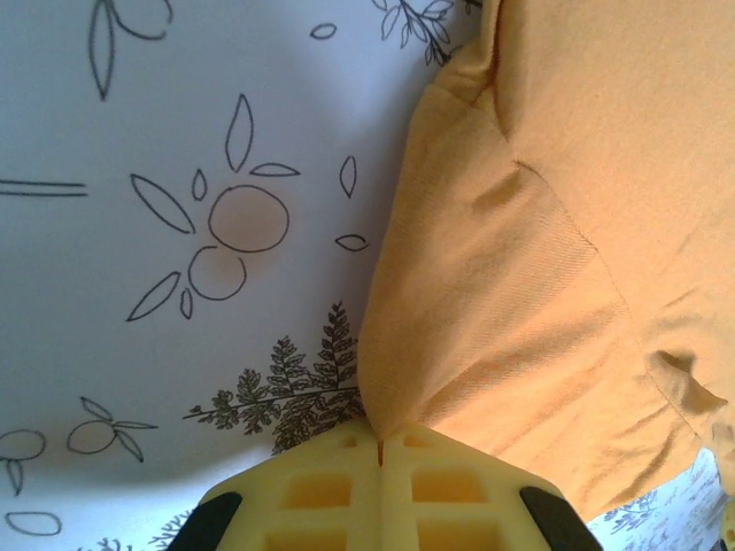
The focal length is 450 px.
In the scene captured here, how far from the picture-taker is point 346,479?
0.07m

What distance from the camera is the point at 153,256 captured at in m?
0.07

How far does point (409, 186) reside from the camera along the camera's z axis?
0.269 feet

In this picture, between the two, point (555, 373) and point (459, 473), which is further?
point (555, 373)

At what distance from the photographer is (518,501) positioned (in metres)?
0.06

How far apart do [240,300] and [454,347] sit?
50 mm

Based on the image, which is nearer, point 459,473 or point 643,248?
point 459,473

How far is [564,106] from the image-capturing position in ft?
0.31

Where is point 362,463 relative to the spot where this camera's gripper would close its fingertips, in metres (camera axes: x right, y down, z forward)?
(-0.003, -0.004, -0.022)

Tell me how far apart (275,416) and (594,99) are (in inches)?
3.77

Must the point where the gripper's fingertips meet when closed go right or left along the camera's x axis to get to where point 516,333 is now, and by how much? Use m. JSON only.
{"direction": "right", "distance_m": 0.035}

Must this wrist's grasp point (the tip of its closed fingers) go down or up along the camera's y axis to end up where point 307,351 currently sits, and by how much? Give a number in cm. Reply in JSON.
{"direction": "up", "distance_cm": 2.0}

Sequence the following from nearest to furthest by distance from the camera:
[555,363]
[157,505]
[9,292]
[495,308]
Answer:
[9,292] → [157,505] → [495,308] → [555,363]

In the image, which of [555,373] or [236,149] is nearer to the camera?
[236,149]

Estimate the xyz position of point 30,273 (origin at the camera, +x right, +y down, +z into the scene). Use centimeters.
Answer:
(-4.4, 0.0, 5.7)

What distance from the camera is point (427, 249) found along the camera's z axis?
0.290 ft

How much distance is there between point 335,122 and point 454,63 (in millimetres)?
25

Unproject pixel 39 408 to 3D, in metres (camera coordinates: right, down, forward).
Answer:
(-0.049, 0.019, 0.065)

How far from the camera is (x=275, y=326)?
0.08 metres

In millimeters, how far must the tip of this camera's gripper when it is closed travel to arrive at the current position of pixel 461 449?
23

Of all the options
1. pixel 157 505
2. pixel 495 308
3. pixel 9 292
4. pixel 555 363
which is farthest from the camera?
pixel 555 363

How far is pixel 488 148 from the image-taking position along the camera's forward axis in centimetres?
8.7

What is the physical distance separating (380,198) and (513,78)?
3.4cm

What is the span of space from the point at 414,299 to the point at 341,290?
0.02m

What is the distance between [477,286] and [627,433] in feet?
0.45

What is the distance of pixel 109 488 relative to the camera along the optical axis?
0.252 ft

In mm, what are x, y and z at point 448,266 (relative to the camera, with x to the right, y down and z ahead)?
(16, -2, 93)
